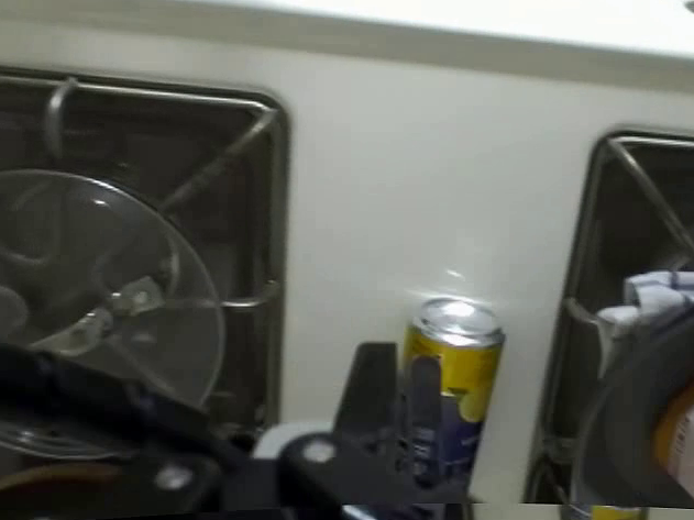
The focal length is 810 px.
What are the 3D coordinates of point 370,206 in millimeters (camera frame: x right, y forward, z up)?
(13, 450, 30)

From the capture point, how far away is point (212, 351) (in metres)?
0.482

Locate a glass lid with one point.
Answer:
[4, 246]

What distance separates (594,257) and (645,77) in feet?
0.347

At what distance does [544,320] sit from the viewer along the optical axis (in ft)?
1.568

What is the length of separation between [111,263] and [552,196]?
245 mm

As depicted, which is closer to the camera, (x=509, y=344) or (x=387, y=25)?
(x=387, y=25)

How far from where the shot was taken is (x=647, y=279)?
43.9 centimetres

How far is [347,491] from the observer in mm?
105

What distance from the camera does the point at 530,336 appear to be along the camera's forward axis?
48.3cm

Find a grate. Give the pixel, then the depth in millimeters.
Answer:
(56,121), 425 millimeters

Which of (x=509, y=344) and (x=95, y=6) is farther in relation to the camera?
(x=509, y=344)

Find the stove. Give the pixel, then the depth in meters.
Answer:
(433, 146), 0.436 meters

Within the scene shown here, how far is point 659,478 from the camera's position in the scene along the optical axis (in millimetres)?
478

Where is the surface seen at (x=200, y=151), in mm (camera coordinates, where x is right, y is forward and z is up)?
(-74, 438, 56)

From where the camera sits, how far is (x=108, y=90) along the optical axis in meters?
0.420

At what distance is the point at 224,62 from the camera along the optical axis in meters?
0.421

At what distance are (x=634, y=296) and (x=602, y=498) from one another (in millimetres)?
127

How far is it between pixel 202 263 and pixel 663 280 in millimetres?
258
